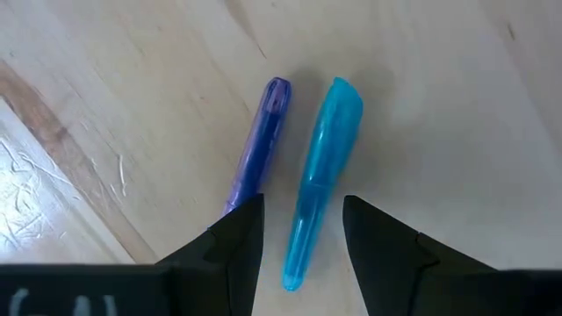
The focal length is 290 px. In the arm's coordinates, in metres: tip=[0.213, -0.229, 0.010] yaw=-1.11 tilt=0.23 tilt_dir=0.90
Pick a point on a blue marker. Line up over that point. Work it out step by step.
Blue marker: at (320, 179)
Going straight down, the gripper lands at: (309, 206)
Gap right in the picture: about 0.005 m
Gap up in the picture: about 0.012 m
Picture right, in the arm's axes = (cos(yaw), sin(yaw)) = (cos(-1.11), sin(-1.11)) = (0.445, -0.896)
Picture up, in the arm's axes = (-sin(yaw), cos(yaw)) = (0.896, 0.445)
Move = gap right * picture right + gap up * picture up = 0.005 * (0.445, -0.896) + 0.012 * (0.896, 0.445) = (0.013, 0.001) m
New position = tip + move = (0.213, -0.229) + (0.013, 0.001) = (0.226, -0.228) m
Distance to move = sqrt(0.013^2 + 0.001^2) = 0.013 m
Lined up before the move (within 0.02 m)? 0.013 < 0.02, so yes
